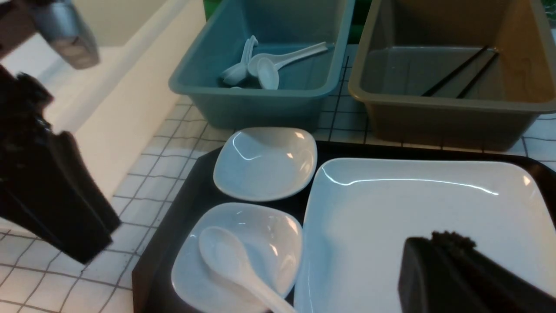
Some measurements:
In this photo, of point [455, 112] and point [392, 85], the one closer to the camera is point [455, 112].
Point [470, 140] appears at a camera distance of 48.9cm.
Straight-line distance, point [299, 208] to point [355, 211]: 6.6cm.
